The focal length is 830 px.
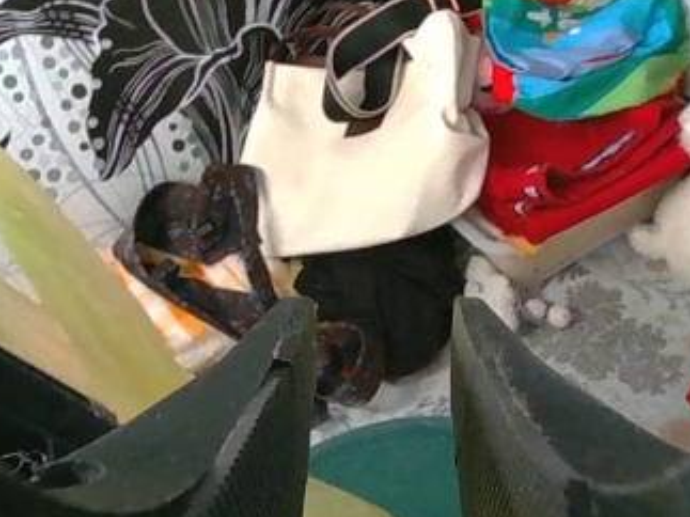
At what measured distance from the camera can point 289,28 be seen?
906 mm

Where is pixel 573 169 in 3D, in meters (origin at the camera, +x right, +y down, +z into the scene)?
(0.206, -0.080, 0.737)

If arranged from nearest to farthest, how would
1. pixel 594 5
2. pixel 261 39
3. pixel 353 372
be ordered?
pixel 353 372 → pixel 594 5 → pixel 261 39

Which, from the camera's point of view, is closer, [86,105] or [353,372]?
[353,372]

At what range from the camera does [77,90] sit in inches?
31.56

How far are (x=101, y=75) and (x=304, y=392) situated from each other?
747mm

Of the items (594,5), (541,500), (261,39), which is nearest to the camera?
(541,500)

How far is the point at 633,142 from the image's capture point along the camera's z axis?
0.744 m

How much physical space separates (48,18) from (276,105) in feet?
0.787

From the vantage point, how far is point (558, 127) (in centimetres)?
77.7

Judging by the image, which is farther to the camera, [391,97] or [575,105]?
[391,97]

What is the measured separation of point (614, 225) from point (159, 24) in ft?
1.575

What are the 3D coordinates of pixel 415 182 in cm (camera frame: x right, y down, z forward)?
(6.4, -6.9, 75.1)

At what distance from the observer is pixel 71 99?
31.55 inches

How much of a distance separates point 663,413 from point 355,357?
10.65 inches

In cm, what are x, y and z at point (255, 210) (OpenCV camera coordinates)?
(-9.0, -4.9, 84.5)

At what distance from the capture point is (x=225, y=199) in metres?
0.858

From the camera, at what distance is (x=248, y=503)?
8.3cm

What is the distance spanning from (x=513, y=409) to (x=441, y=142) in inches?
25.40

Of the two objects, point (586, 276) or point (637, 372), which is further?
point (586, 276)

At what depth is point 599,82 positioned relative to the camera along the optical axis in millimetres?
758

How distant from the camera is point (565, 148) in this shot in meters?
0.758

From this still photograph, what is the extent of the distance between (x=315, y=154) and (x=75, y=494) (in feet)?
2.611
